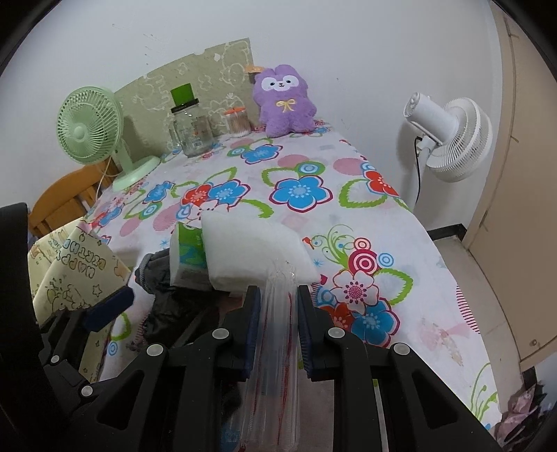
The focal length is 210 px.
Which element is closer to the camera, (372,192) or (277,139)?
(372,192)

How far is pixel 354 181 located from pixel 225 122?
47.0cm

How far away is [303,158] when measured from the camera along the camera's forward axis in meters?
0.352

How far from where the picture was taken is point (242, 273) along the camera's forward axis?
0.450 feet

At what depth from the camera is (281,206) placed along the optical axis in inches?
10.31

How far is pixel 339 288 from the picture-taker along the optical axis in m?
0.169

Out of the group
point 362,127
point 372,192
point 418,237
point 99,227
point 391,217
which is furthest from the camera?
point 362,127

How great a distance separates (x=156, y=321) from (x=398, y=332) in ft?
0.576

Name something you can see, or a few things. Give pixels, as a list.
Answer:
- clear plastic bag [274,364]

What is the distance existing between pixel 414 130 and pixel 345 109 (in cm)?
28.5

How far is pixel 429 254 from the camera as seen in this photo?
170mm

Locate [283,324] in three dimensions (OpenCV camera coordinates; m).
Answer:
(0.004, 0.043, 0.102)

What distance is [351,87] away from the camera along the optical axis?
19.52 inches

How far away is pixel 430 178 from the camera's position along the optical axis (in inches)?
28.72

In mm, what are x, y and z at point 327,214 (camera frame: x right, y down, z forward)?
(57, -27, 236)

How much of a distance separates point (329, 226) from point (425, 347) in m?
0.153

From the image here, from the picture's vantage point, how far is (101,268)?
174mm

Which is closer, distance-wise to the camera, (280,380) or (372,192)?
(280,380)
